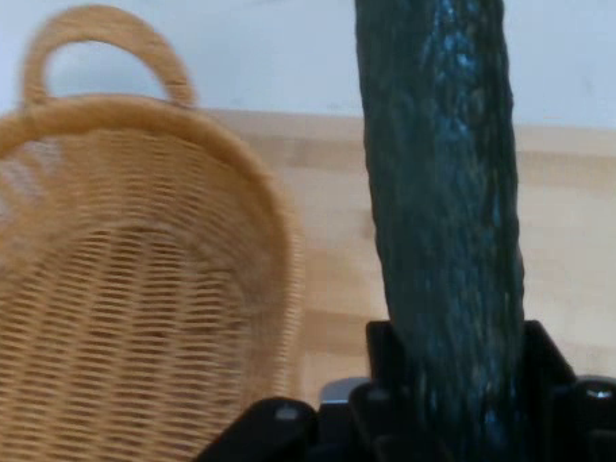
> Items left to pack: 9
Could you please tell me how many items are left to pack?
9 items
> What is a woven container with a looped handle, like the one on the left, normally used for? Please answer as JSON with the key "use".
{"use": "holding and carrying items"}
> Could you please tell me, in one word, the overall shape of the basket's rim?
Round
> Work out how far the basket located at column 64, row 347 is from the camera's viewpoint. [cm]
47.7 cm
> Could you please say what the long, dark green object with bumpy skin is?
It is a cucumber.
